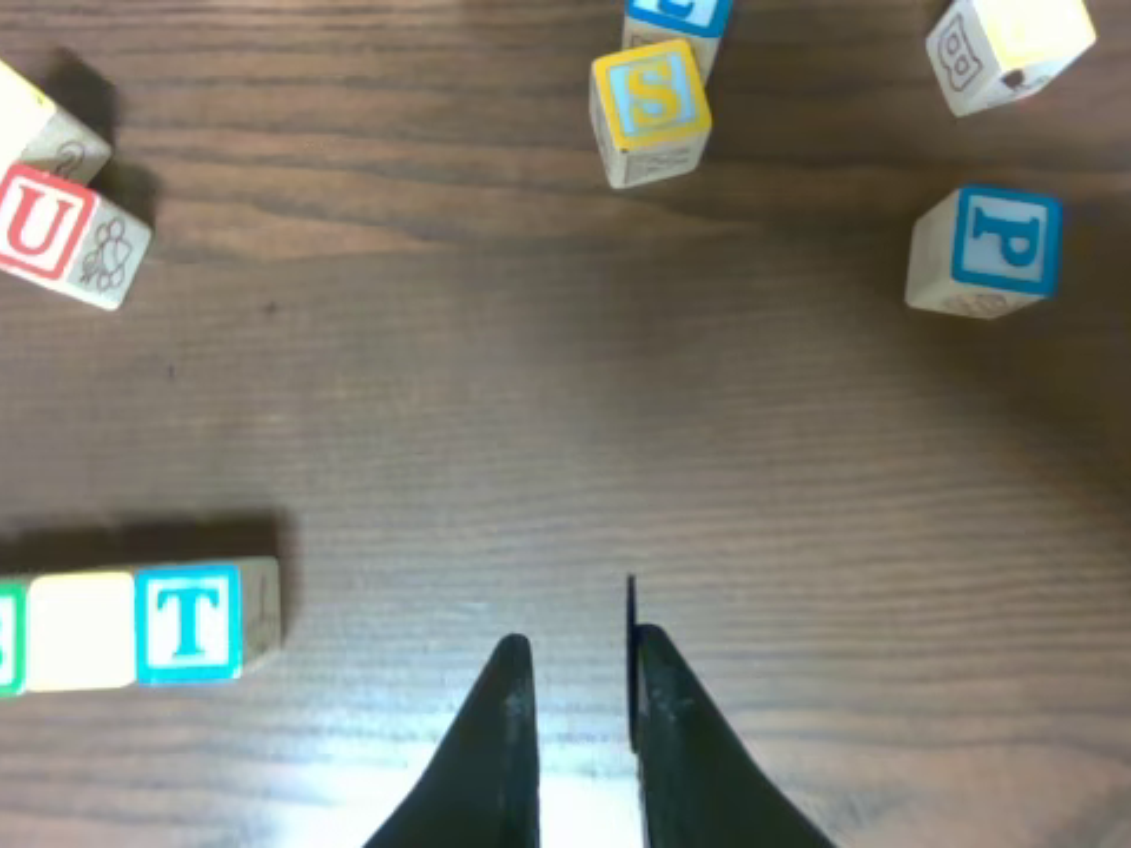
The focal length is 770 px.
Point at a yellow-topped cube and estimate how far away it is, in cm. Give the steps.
Position in the image: (649, 104)
Edges: (634, 51), (666, 177)
Size in pixels = √((666 − 634)² + (177 − 51)²) = 130 px
Actual size ≈ 3.8 cm
Distance from the camera = focal length × actual size / size in pixels = 770 × 3.8 / 130 = 22.5 cm
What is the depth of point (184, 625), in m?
0.209
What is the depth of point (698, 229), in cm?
25.0
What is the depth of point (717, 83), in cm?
25.5
